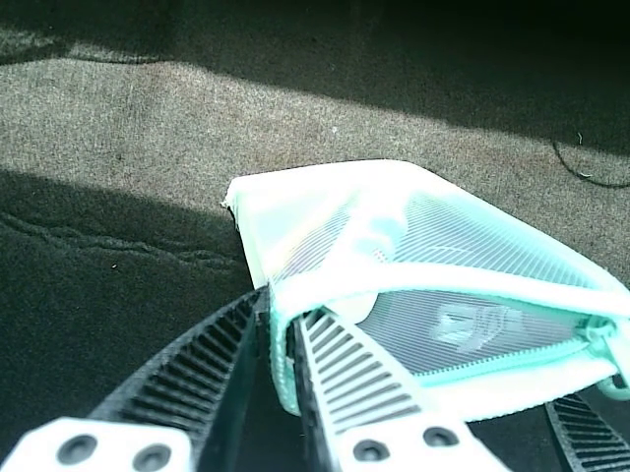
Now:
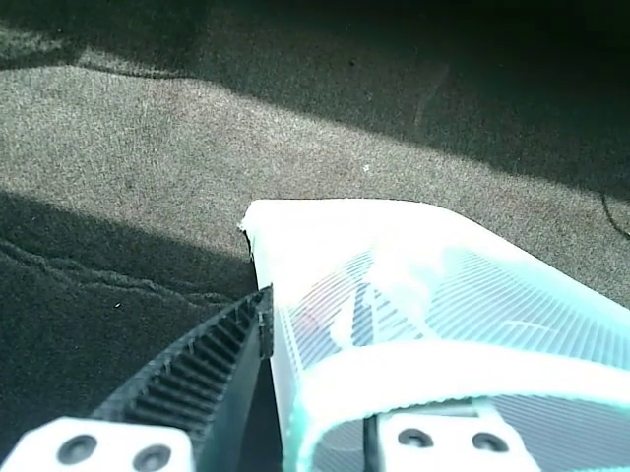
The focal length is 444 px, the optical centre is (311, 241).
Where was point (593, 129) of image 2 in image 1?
out of view
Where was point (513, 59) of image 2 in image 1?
out of view
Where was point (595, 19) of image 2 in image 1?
out of view
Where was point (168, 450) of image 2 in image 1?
on the gripper
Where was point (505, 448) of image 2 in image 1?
on the gripper
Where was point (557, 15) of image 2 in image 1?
out of view
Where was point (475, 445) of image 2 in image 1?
on the gripper
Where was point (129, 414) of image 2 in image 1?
on the gripper
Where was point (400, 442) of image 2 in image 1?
on the gripper
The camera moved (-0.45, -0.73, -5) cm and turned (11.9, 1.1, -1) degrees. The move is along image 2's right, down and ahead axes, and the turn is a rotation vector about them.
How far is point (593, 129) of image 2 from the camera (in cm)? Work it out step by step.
Same point in image 1: out of view, so can't triangulate
Depth ≈ 28.3 cm
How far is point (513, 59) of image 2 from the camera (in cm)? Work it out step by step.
Same point in image 1: out of view, so can't triangulate
Depth ≈ 28.3 cm
